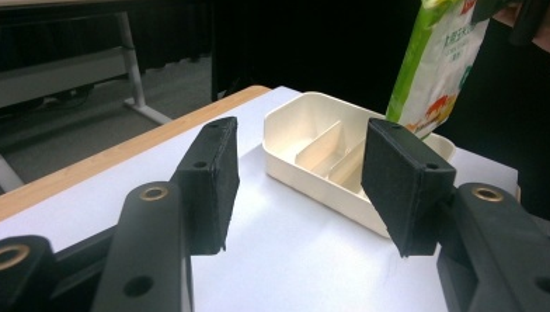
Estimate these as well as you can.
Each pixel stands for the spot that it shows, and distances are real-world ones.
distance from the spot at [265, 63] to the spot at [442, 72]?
52.7 in.
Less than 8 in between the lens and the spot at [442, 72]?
No.
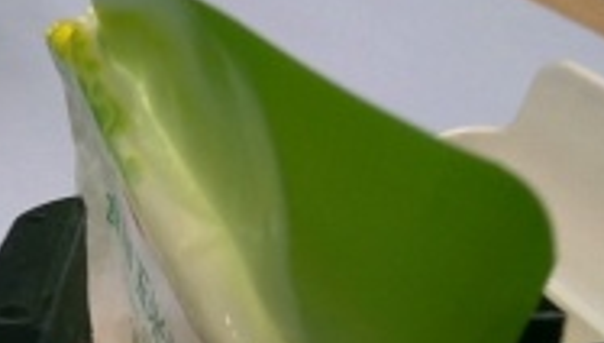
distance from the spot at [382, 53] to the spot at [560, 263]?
7.3 in.
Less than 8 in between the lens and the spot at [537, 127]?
No.
